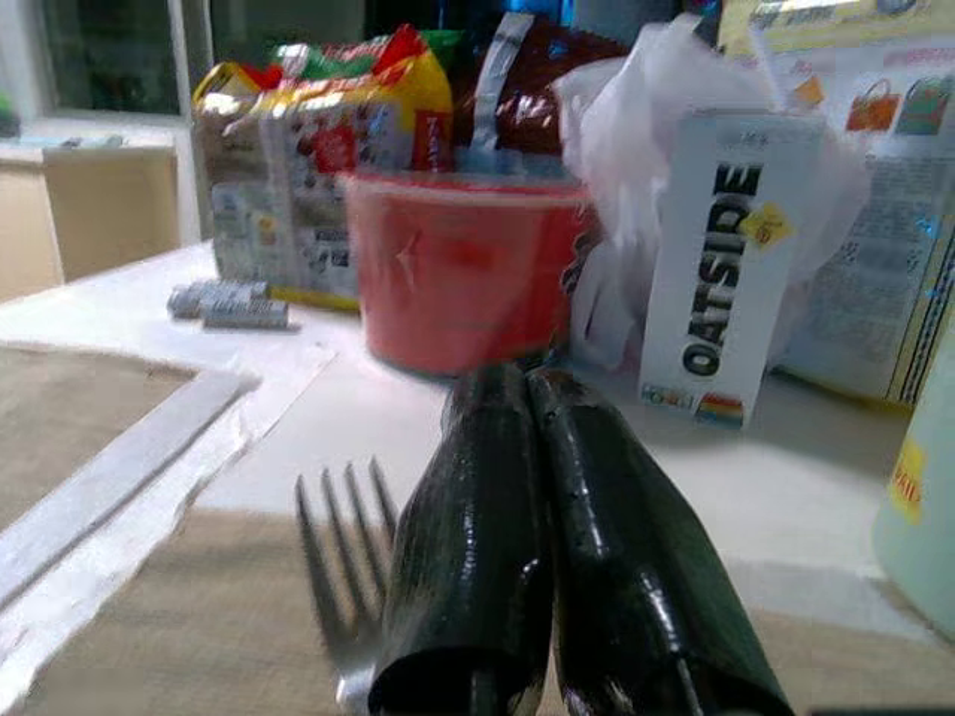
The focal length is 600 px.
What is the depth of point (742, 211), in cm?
20.8
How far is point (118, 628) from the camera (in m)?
0.129
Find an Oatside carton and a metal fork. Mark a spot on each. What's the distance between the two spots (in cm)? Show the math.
Oatside carton: pixel (743, 164), depth ≈ 20.3 cm
Metal fork: pixel (352, 642), depth ≈ 13.0 cm
Difference in the image plane ≈ 17.3 cm
Depth difference = 20.3 − 13.0 = 7.3 cm
Total distance = √(difference in the image plane² + depth difference²) = √(17.3² + 7.3²) = 18.8 cm
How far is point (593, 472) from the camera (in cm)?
6.8
